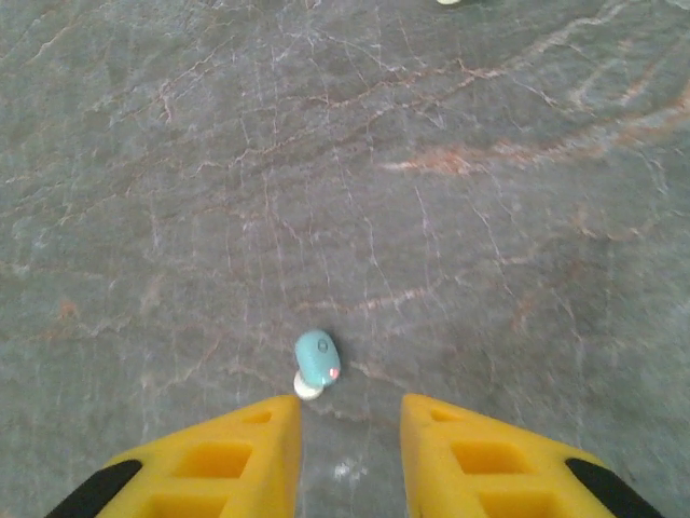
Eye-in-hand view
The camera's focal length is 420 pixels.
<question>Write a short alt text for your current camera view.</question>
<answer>A small turquoise object with a white tip rests on a veined grey surface near two yellow gripper fingers.</answer>
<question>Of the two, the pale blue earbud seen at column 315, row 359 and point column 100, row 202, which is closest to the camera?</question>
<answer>The pale blue earbud seen at column 315, row 359.</answer>
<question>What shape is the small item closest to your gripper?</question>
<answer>It has a rounded, oval body with a smaller round tip at its lower end.</answer>
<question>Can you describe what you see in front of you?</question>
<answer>I see a dark grey stone-like surface with pale and rusty veins running across it. A small light blue object with a whitish tip lies just beyond my two yellow gripper fingers, and part of another pale object shows at the top edge.</answer>
